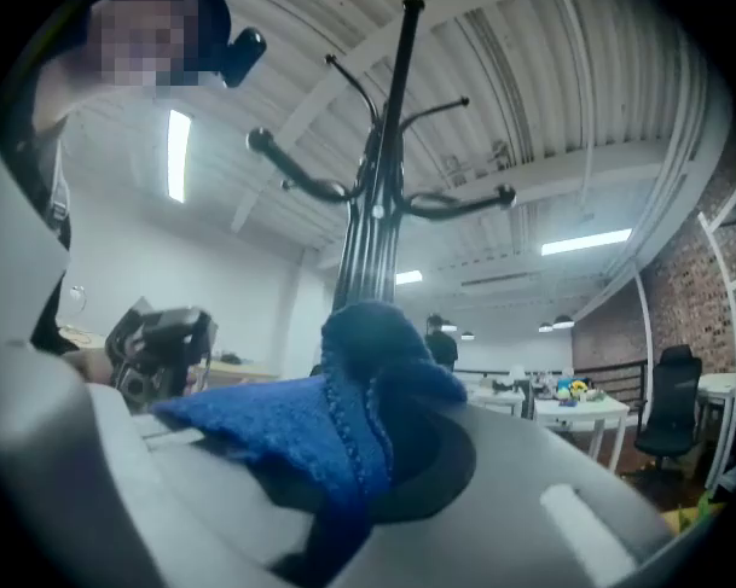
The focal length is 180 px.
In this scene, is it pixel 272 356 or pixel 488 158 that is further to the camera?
pixel 272 356

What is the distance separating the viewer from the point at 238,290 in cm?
258.1

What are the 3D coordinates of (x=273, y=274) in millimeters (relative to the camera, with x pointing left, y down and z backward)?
(1673, -341, -3024)

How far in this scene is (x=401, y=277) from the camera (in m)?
2.835

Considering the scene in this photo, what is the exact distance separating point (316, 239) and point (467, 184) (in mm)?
2561

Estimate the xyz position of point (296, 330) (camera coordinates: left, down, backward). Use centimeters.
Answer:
(125.1, 63.9, -306.0)

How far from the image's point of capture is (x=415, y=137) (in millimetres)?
1314

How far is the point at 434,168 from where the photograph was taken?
1.607 meters

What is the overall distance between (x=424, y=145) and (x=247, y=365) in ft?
10.483

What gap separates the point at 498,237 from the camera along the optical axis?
2.424 metres

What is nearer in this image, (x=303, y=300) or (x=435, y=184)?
(x=435, y=184)

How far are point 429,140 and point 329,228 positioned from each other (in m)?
1.966

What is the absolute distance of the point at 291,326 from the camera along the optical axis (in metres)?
3.002

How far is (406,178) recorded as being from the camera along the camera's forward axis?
5.839 ft

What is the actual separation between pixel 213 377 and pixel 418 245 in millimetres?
3952

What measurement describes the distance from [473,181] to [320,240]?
258.4 centimetres

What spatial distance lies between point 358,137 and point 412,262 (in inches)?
102.93

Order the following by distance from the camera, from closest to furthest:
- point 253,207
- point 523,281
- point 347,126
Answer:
point 347,126, point 253,207, point 523,281

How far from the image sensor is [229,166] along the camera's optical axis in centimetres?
162.7

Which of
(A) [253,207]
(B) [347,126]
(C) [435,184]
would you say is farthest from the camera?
(A) [253,207]

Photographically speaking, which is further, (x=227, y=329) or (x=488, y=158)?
(x=227, y=329)

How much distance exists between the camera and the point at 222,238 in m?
2.401

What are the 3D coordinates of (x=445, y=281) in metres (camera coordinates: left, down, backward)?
(-1.656, -0.257, -3.732)
